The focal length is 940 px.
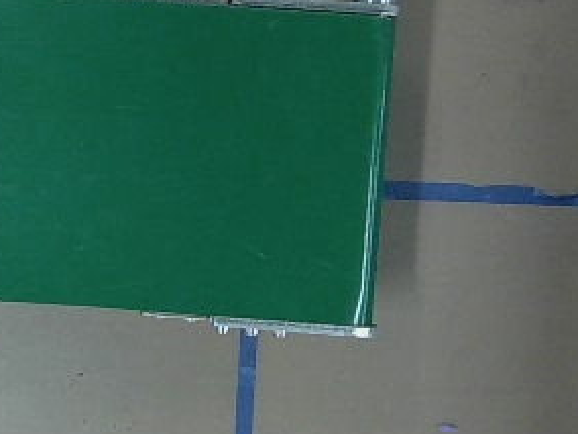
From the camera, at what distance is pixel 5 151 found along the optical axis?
0.44m

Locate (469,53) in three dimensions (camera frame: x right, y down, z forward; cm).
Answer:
(9.9, -9.0, 53.3)

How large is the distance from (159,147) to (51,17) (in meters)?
0.08

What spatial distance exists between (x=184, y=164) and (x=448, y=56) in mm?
174

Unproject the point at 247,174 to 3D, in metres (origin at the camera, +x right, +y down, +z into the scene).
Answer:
(-0.020, -0.021, 0.452)

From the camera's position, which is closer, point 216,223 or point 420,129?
point 216,223

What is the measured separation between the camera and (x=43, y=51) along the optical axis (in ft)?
1.43

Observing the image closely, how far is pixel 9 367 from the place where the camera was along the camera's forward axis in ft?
1.68

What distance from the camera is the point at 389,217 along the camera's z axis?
534 millimetres

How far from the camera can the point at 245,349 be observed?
529 mm

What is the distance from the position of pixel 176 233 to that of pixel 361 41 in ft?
0.42

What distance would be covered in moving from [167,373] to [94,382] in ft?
0.14

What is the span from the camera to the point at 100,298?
0.44m

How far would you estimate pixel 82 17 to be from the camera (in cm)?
43.7

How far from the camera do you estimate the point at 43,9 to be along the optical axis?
434mm

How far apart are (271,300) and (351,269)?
0.134 feet

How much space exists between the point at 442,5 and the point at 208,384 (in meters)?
0.25

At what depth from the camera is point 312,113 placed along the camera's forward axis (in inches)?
17.86

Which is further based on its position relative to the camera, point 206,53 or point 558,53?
point 558,53

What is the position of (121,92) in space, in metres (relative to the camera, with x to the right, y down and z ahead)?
(-0.080, -0.059, 0.441)
